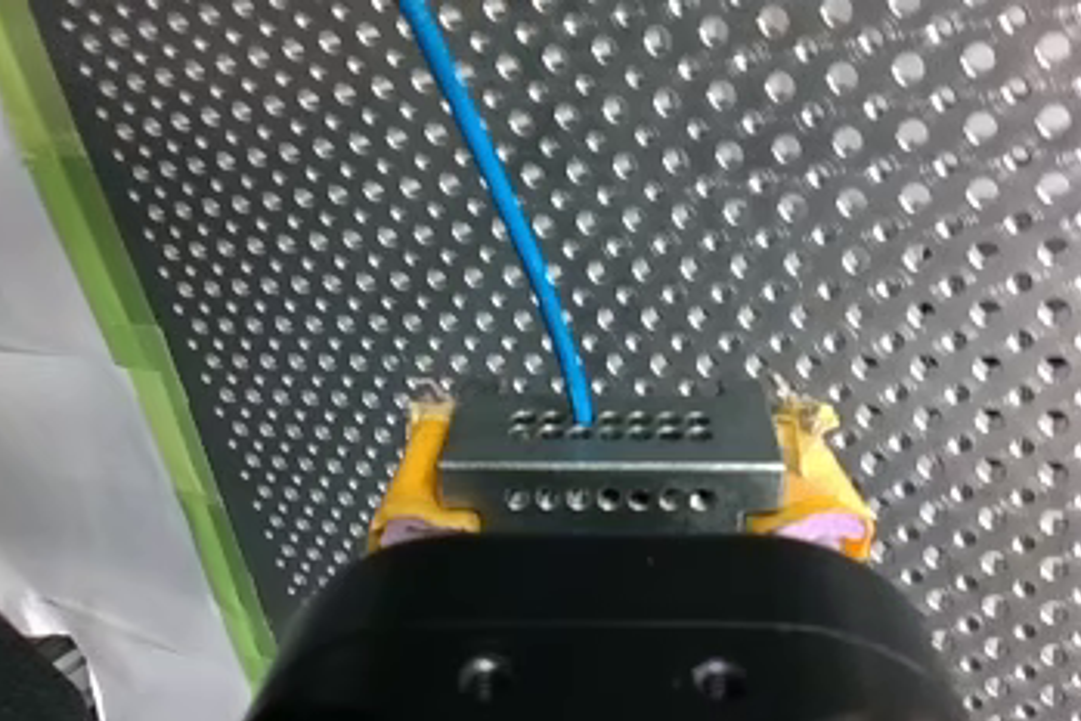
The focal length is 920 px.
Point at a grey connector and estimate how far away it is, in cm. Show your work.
Position in the image: (605, 471)
Edge pixels: (437, 466), (778, 455)
Apparent span = √((778 - 437)² + (466 - 455)²) = 341 px
Real span ≈ 4.2 cm
Depth = focal length × real span / apparent span = 920 × 4.2 / 341 = 11.3 cm
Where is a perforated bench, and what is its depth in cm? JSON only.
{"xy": [961, 233], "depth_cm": 29.8}
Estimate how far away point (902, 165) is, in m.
0.30
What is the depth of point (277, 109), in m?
0.40
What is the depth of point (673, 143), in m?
0.33
